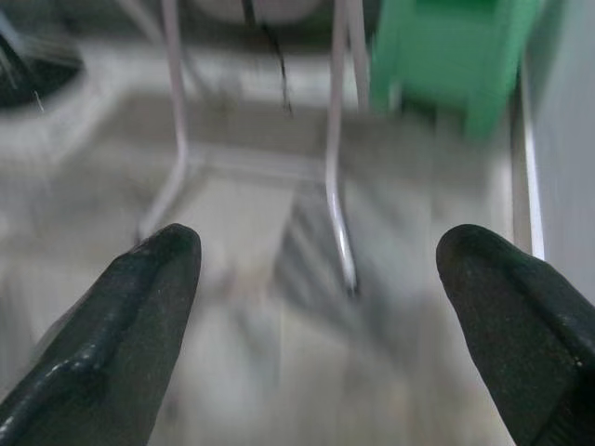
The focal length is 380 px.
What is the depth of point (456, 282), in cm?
9.3
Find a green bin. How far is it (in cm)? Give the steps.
Location: (445, 57)
Opposite edges: (376, 30), (516, 69)
Size in the image = √((516 - 376)² + (69 - 30)²) = 145 px
Actual size ≈ 33.9 cm
Distance = focal length · actual size / size in the image = 380 · 33.9 / 145 = 88.8 cm
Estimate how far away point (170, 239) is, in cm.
8.5
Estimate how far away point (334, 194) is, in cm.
78.7
